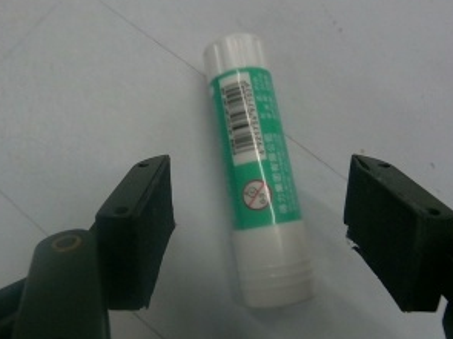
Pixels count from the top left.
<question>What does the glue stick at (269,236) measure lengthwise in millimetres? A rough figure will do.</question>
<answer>about 99 millimetres</answer>
